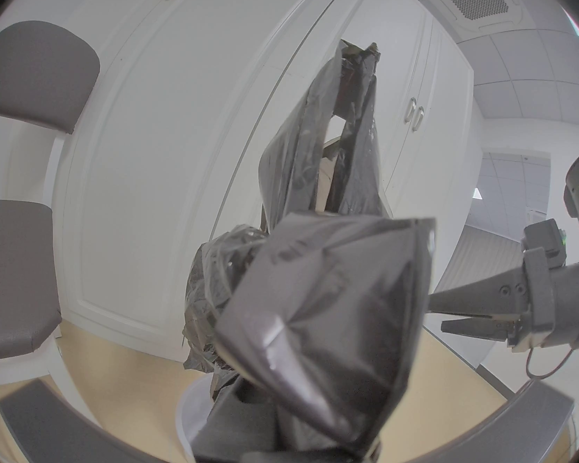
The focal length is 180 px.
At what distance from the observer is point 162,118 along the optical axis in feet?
0.953

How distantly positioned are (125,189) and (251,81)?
358mm

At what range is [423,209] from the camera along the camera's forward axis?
0.574m

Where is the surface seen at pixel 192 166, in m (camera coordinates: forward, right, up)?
(0.338, -0.201, 0.138)

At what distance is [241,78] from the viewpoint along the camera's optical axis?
315 mm

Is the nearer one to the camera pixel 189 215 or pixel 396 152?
pixel 189 215

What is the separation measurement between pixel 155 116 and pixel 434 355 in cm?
223.1

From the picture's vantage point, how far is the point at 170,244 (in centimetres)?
36.3

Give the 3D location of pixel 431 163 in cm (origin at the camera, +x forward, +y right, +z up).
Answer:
(53.4, 51.7, 25.4)

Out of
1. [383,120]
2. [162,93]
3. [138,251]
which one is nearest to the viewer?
[162,93]

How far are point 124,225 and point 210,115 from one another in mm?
309

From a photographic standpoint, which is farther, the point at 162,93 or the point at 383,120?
the point at 383,120

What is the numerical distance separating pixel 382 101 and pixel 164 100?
55.0 centimetres

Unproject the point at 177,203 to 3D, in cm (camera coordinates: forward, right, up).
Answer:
(34.8, -24.0, 6.1)

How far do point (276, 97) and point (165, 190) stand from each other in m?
0.314

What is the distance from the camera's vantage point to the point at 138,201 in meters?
0.318

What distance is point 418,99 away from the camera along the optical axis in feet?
1.478

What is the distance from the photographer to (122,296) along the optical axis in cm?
35.0

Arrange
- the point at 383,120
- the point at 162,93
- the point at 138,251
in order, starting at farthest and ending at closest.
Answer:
the point at 383,120, the point at 138,251, the point at 162,93

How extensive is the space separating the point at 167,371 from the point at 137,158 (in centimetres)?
60.6

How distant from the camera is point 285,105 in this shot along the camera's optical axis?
1.177 ft

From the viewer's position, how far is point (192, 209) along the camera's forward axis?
14.21 inches

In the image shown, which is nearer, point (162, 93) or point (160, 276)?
point (162, 93)
